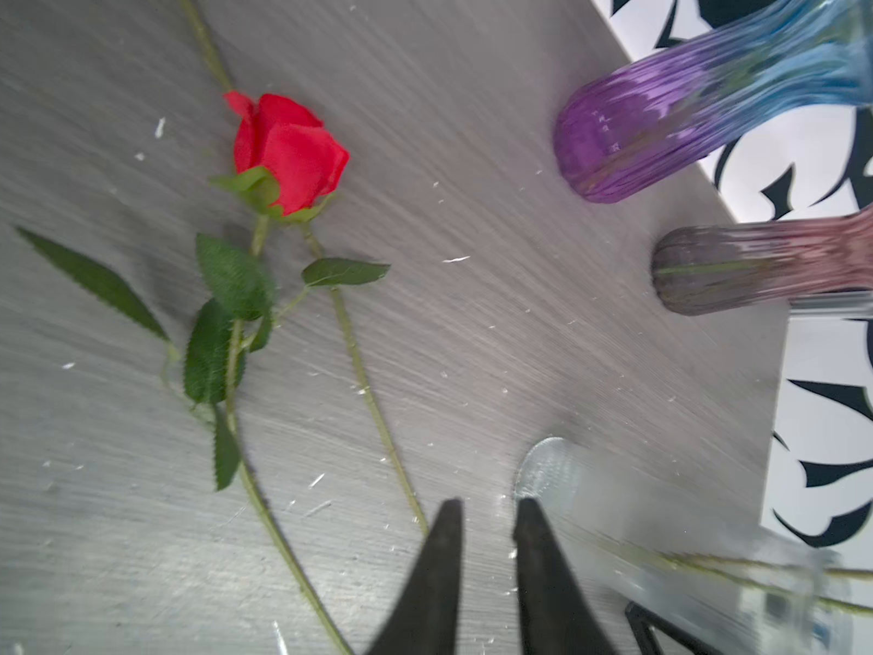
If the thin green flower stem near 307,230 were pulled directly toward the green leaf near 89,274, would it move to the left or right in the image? left
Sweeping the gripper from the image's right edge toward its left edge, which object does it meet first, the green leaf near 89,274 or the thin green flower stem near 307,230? the thin green flower stem
